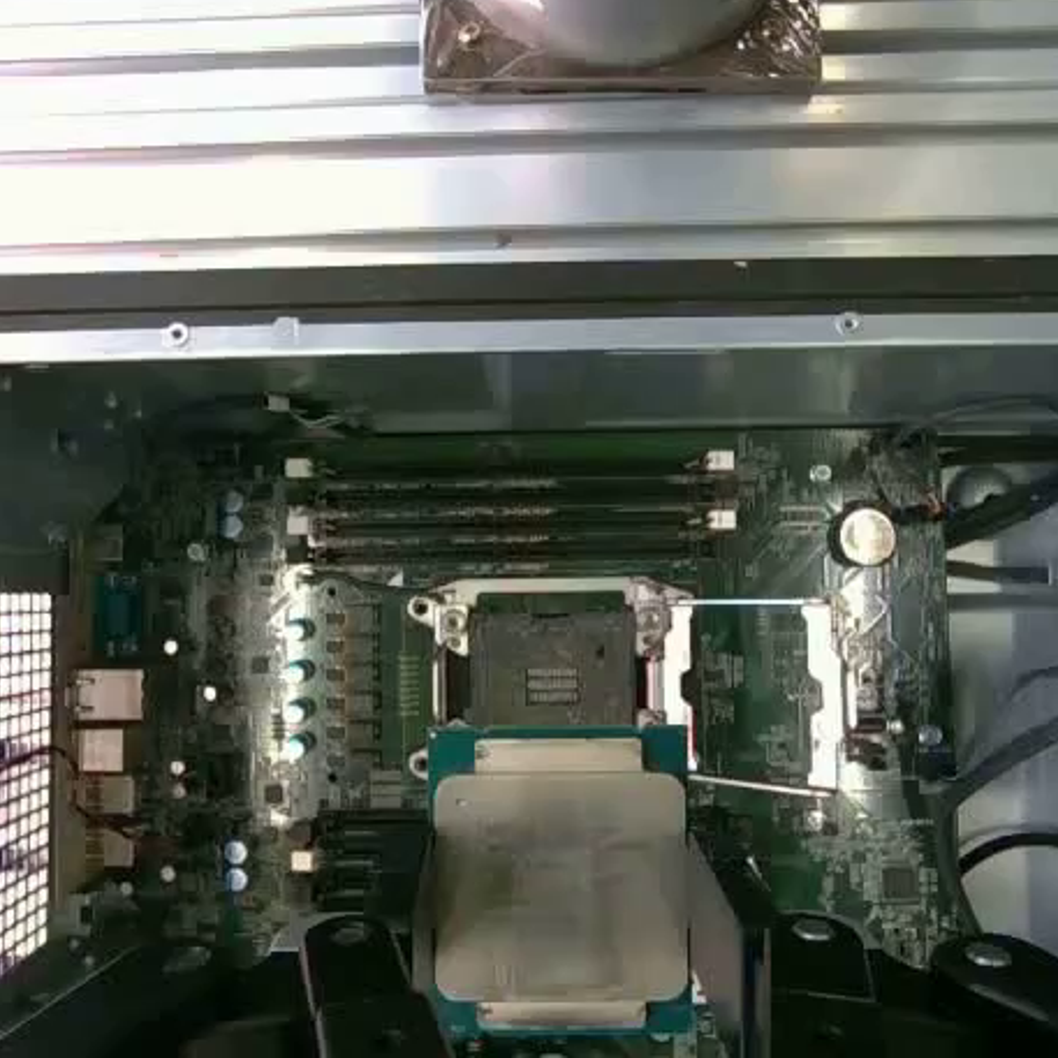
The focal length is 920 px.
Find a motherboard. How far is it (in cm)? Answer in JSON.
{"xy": [329, 593], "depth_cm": 33.3}
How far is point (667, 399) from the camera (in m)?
0.29
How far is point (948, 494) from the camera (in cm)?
34.9
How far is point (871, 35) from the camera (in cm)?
37.1
